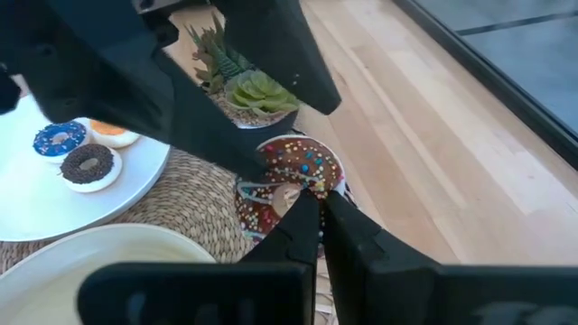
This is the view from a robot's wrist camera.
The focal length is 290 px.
The depth of the chocolate sprinkled donut @ (x=302, y=167) is 0.113 meters.
Measured point to point, the spot at pixel (x=131, y=154) and the small potted succulent @ (x=248, y=90) are 0.145 meters apart.
Of the small potted succulent @ (x=248, y=90) and the spot at pixel (x=306, y=56), the one in front from the camera's view is the spot at pixel (x=306, y=56).
